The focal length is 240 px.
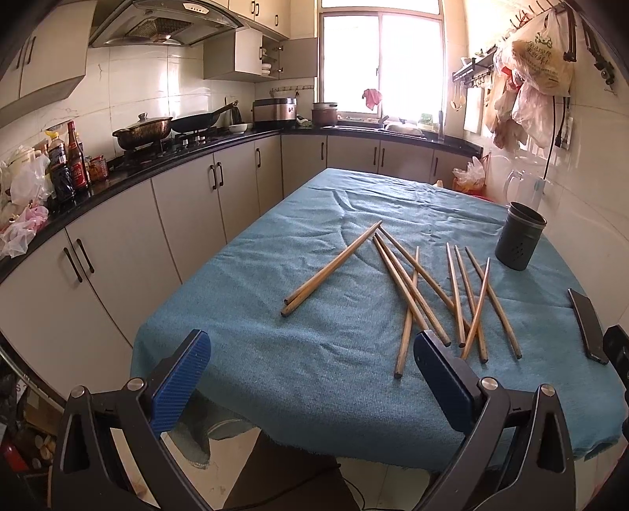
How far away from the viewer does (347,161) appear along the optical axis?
61.59 inches

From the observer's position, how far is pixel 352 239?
0.372 meters

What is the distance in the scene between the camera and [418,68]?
1422 mm

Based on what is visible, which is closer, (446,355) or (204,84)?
(446,355)

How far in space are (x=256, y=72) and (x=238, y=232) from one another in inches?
51.79

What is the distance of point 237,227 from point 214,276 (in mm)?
1168

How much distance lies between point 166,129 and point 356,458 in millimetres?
1308

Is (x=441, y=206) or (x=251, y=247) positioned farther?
(x=441, y=206)

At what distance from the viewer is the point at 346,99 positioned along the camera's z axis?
182.5 centimetres

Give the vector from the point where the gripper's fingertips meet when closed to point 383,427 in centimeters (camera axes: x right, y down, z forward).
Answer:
(5.3, 8.8, 1.3)

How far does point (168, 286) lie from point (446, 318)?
3.471 ft

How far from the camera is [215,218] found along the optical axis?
1169 mm

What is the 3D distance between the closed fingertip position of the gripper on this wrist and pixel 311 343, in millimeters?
89

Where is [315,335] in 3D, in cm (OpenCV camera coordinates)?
(0.2, 6.9, 22.0)

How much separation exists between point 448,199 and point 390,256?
1.304 ft

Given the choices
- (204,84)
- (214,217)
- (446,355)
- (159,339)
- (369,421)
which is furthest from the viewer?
(204,84)

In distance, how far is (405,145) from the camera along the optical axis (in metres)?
1.368

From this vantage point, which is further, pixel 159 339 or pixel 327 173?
pixel 327 173

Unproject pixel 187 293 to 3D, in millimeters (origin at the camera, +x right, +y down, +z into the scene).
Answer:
(-150, 37, 262)

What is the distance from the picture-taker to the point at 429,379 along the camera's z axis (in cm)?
8.5

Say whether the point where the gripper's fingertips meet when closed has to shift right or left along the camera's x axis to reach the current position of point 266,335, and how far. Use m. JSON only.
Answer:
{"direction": "left", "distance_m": 0.043}

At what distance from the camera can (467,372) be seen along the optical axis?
0.068 metres

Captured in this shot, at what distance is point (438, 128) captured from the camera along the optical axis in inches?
63.36

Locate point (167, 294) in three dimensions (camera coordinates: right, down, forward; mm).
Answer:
(-650, 145, 937)

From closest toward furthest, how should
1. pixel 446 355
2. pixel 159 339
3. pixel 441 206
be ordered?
1. pixel 446 355
2. pixel 159 339
3. pixel 441 206

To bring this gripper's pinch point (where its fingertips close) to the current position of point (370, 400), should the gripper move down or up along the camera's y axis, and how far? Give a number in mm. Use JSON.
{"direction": "down", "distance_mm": 73}

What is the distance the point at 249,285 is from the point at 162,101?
1.567 m
